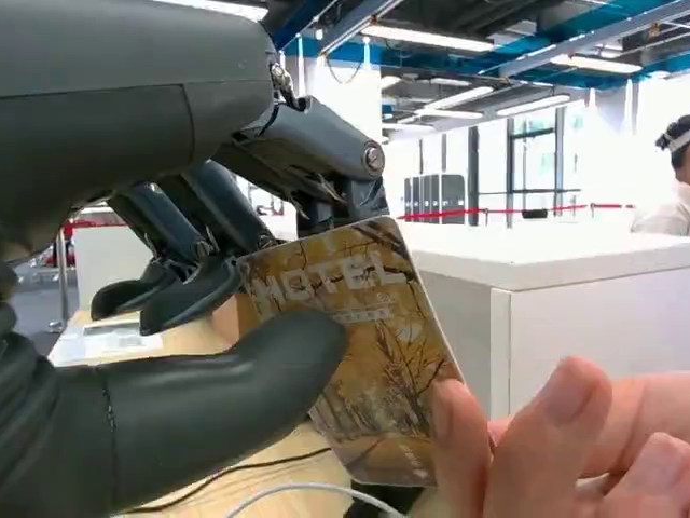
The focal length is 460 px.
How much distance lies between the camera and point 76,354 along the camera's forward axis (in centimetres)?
90.2

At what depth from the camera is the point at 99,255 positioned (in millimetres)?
1356

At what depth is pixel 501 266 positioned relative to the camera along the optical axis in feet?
0.808

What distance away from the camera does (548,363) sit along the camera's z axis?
0.835 ft

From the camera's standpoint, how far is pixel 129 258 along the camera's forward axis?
4.524ft

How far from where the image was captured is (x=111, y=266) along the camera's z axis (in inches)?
53.74
